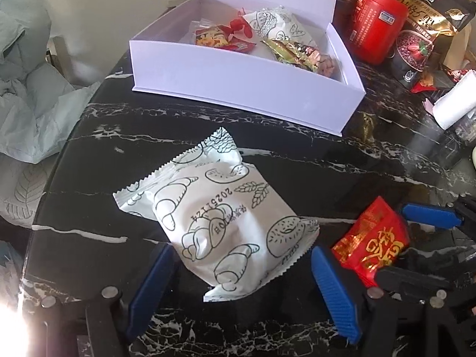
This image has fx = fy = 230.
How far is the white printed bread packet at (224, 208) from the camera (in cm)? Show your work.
Physical span ≈ 6.1 cm
Edge pixels: (177, 252), (261, 175)
Span in pixels = √((261 − 177)² + (252 − 175)²) = 114 px
Depth = focal length × physical span ÷ span in pixels = 230 × 6.1 ÷ 114 = 12.3 cm
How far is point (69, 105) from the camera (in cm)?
45.2
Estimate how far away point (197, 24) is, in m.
0.27
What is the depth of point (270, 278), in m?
0.12
